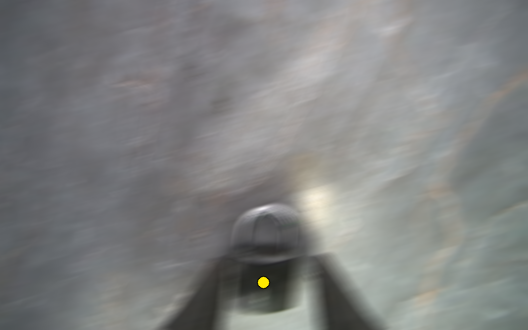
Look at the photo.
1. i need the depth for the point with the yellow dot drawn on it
8.9 centimeters.
